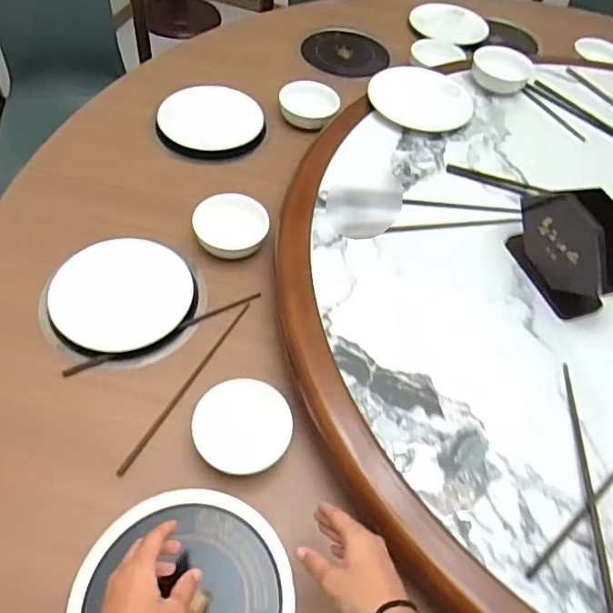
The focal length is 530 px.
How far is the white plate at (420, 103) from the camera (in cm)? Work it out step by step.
Edges: (367, 88), (473, 111)
Actual span ≈ 19.4 cm
Span in pixels = √((473 − 367)² + (111 − 88)²) = 108 px
Distance from the camera = focal length × actual span / span in pixels = 530 × 19.4 / 108 = 95.2 cm
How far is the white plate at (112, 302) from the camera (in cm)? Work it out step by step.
Edges: (46, 296), (194, 295)
Actual span ≈ 20.4 cm
Span in pixels = √((194 − 46)² + (296 − 295)²) = 148 px
Distance from the camera = focal length × actual span / span in pixels = 530 × 20.4 / 148 = 73.1 cm
